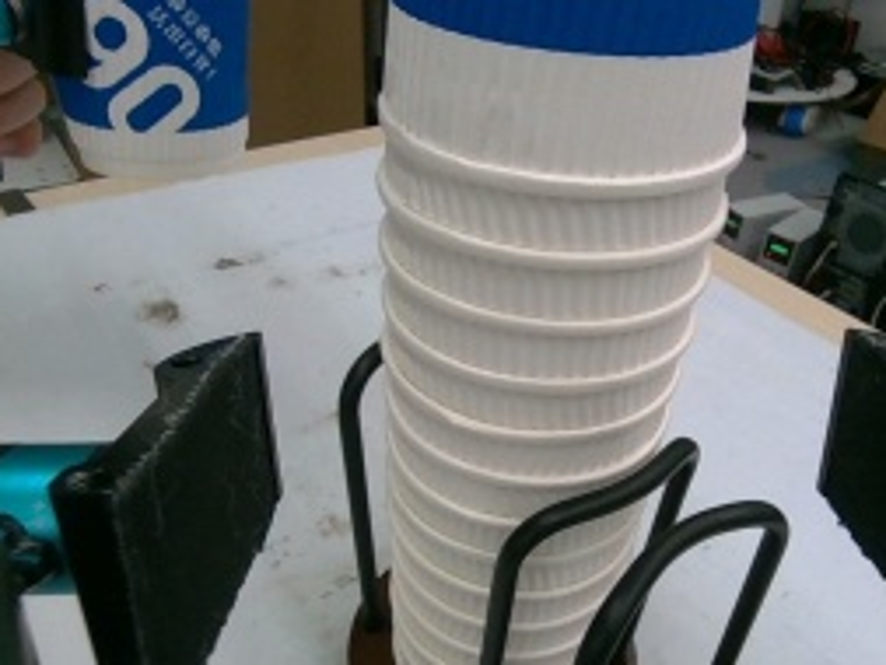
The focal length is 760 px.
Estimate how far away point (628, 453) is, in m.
0.189
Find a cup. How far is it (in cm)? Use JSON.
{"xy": [159, 103], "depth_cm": 25.7}
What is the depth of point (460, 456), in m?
0.184
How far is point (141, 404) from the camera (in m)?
0.394
